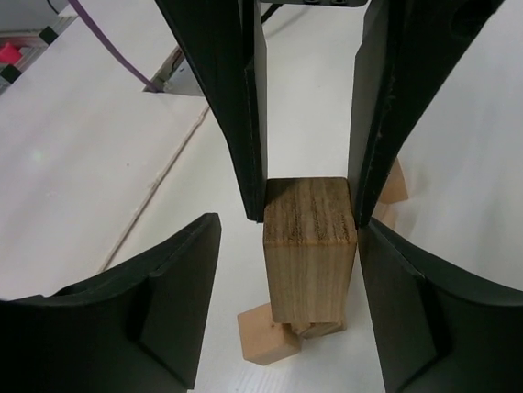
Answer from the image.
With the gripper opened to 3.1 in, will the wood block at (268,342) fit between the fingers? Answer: Yes
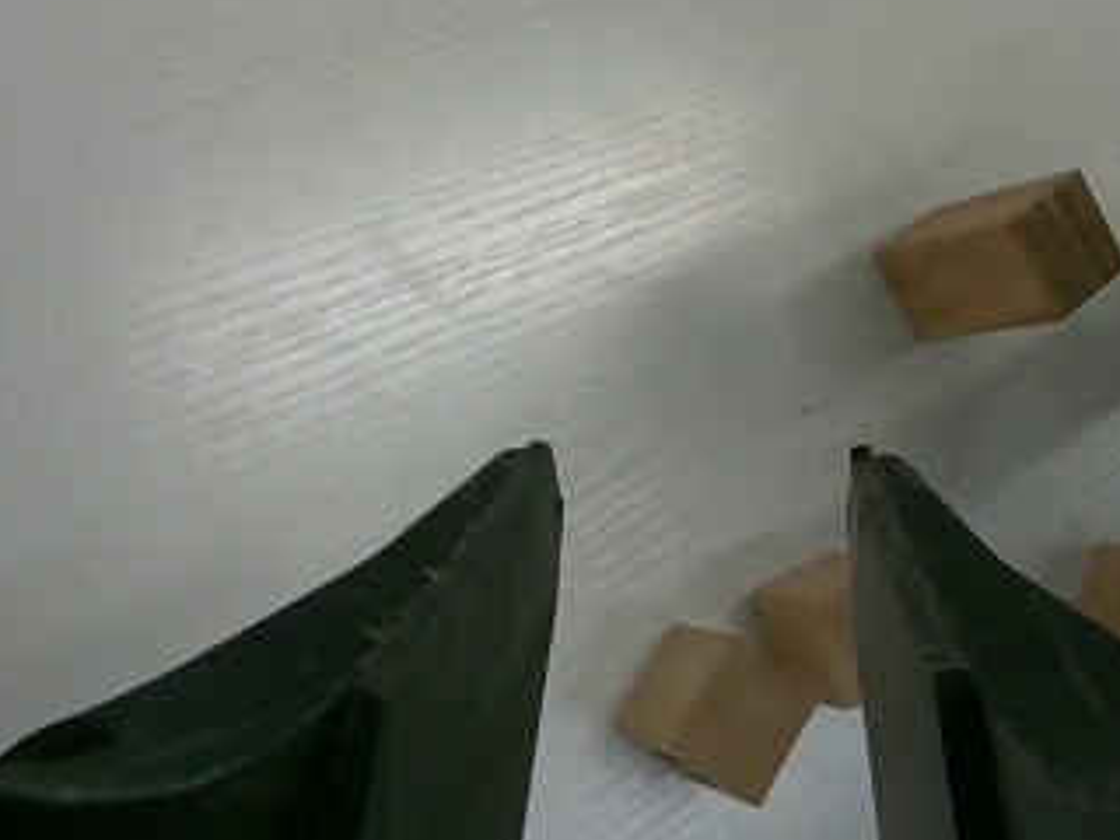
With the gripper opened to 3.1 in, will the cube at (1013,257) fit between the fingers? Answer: Yes
